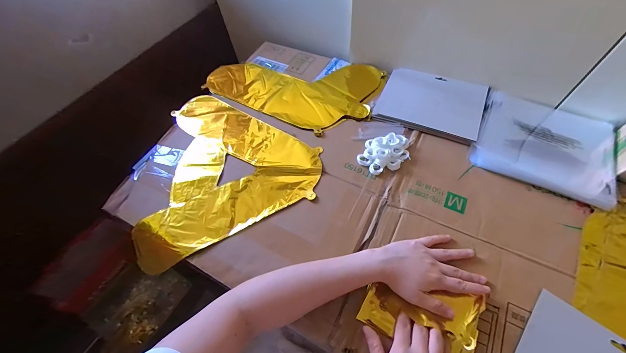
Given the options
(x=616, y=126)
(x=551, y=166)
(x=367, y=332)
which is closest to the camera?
(x=367, y=332)

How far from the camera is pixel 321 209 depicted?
47.6 cm

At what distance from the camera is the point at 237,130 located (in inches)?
22.99

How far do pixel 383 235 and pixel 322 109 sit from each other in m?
0.30

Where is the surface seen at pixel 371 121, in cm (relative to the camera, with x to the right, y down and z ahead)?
(12.6, -11.9, 57.6)

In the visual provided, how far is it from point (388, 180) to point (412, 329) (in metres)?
0.24

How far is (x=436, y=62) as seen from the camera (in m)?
0.63

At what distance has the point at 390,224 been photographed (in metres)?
0.45

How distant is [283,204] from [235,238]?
9.9cm

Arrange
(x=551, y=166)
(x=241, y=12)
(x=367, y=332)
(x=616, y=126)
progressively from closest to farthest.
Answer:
1. (x=367, y=332)
2. (x=551, y=166)
3. (x=616, y=126)
4. (x=241, y=12)

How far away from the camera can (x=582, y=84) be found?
1.674ft

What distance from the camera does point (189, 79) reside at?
0.79m

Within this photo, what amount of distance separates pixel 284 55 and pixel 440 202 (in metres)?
0.56

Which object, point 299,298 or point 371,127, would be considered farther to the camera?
point 371,127

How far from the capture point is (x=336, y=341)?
14.78 inches

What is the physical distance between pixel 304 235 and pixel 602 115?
628 millimetres

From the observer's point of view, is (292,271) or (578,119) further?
(578,119)

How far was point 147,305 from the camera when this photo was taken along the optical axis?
3.039 feet

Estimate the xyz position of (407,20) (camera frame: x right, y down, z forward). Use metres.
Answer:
(0.217, -0.357, 0.614)

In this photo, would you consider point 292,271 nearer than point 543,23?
Yes

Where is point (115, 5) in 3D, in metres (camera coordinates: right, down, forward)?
(-0.515, -0.444, 0.696)

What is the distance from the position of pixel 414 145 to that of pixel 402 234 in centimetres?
18.8

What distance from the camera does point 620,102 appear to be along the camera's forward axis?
502 mm
